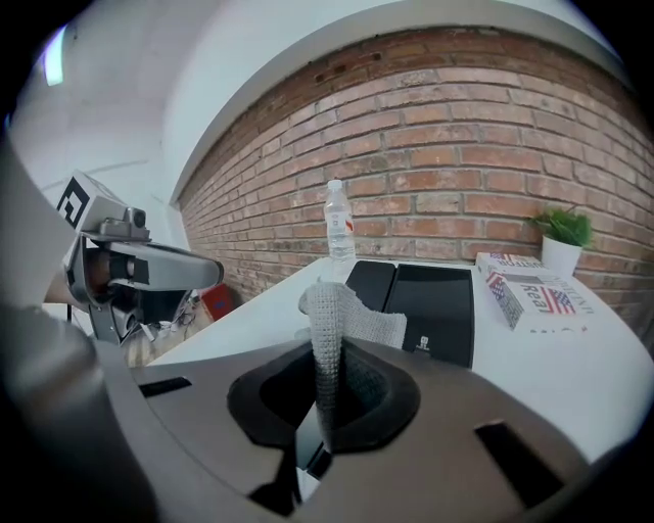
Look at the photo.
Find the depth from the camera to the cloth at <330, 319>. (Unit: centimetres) about 8.5 centimetres
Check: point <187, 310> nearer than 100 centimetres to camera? no
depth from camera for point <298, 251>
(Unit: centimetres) about 62.3 centimetres
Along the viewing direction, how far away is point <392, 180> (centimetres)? about 36.2 centimetres
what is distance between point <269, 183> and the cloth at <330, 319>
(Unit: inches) about 26.1 inches
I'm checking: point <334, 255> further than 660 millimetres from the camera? no
